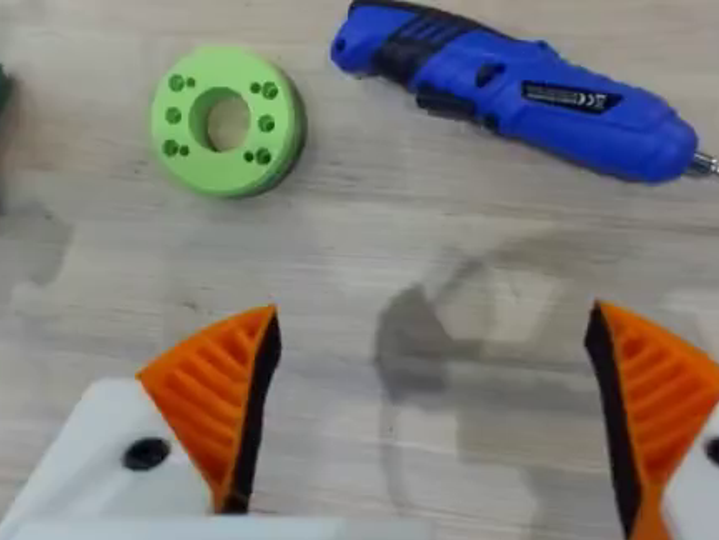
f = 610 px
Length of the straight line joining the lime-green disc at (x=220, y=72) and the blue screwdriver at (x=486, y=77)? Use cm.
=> 15.7
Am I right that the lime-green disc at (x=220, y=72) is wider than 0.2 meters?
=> No.
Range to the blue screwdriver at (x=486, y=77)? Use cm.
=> 32.1
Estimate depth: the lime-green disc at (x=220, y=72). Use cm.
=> 35.6
